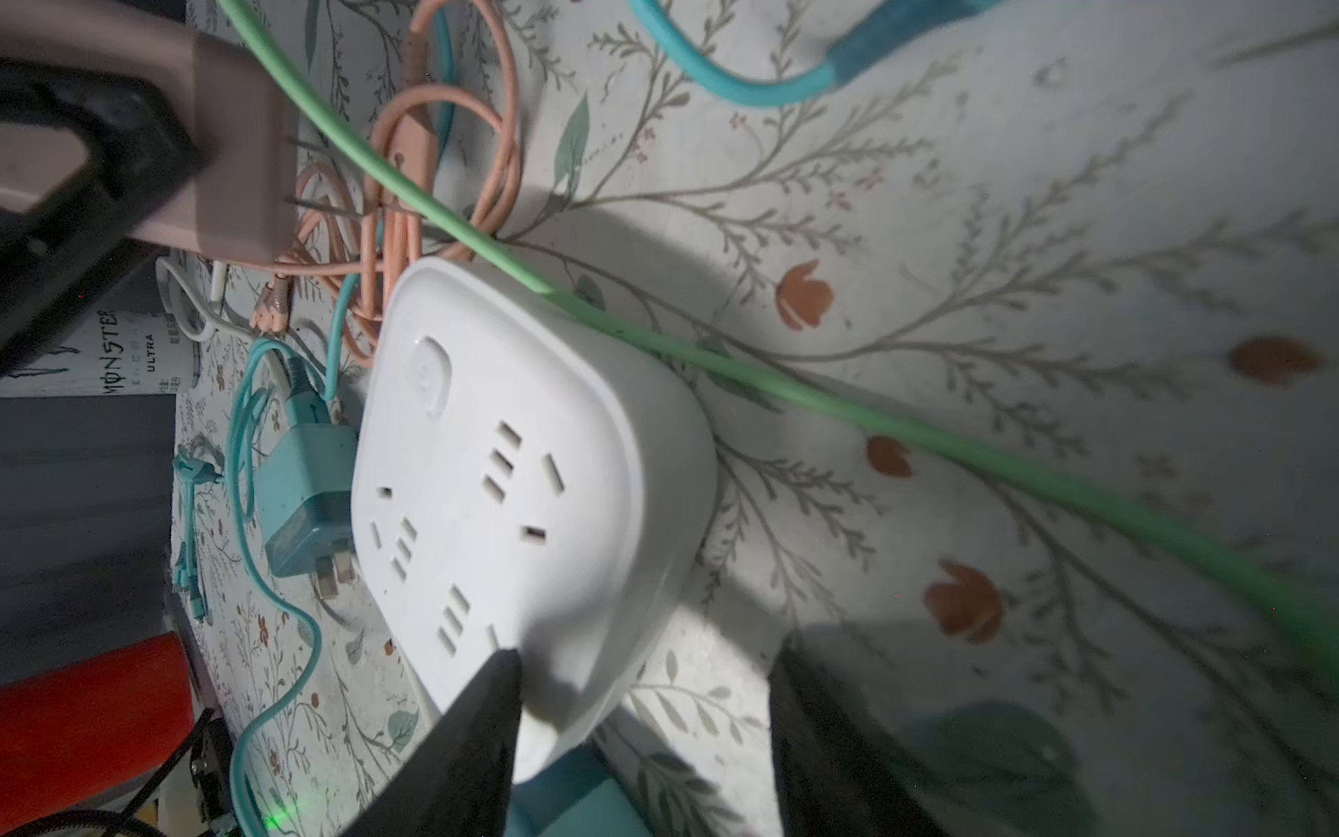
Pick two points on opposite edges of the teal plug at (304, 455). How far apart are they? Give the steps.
Physical size ≈ 7.9 cm
Edges: (299, 574), (308, 379)
Size in the image = √((308 - 299)² + (574 - 379)²) = 195 px
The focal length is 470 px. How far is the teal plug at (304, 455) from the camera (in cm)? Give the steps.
Depth = focal length · physical size / size in the image = 470 · 7.9 / 195 = 19.0 cm
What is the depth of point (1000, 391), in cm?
7.2
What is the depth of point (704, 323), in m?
0.102
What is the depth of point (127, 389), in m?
0.333
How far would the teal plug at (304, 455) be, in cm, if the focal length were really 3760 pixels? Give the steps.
Depth = focal length · physical size / size in the image = 3760 · 7.9 / 195 = 152.3 cm
